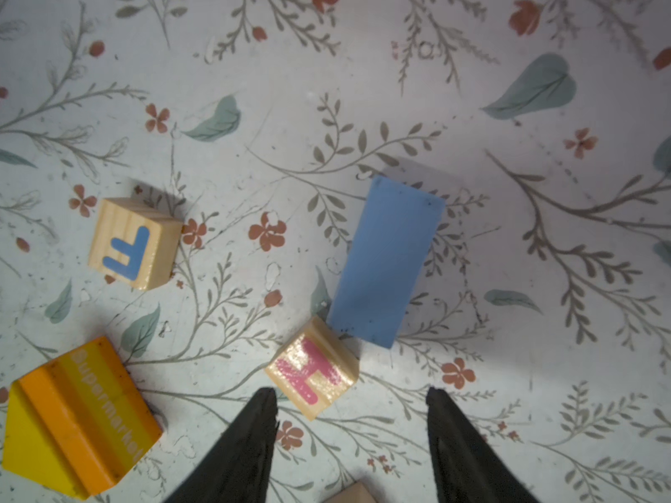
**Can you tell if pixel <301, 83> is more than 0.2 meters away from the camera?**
nope

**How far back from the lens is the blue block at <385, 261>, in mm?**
about 109 millimeters

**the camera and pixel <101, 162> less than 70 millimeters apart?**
nope

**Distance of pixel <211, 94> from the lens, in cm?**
about 12.5 centimeters

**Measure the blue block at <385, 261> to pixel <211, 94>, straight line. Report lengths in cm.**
about 10.1 centimeters

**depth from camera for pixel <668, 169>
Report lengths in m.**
about 0.100 meters

